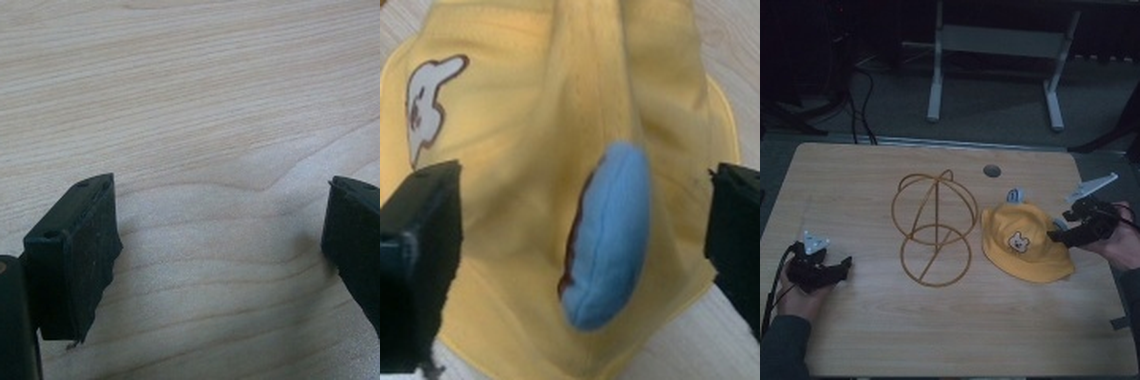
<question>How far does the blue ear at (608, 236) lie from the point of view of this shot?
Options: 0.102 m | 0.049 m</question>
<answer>0.102 m</answer>
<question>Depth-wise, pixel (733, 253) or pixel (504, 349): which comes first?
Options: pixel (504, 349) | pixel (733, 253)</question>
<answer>pixel (733, 253)</answer>
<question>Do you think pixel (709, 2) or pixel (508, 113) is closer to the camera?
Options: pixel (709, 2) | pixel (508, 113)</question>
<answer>pixel (508, 113)</answer>
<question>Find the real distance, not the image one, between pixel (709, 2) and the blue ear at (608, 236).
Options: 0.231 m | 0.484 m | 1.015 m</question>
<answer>0.231 m</answer>
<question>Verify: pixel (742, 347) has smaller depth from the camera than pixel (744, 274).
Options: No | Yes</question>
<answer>No</answer>
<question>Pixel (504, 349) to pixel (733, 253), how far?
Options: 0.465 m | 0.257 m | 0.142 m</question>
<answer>0.142 m</answer>
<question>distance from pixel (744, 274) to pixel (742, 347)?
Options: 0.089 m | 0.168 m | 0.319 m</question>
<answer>0.168 m</answer>
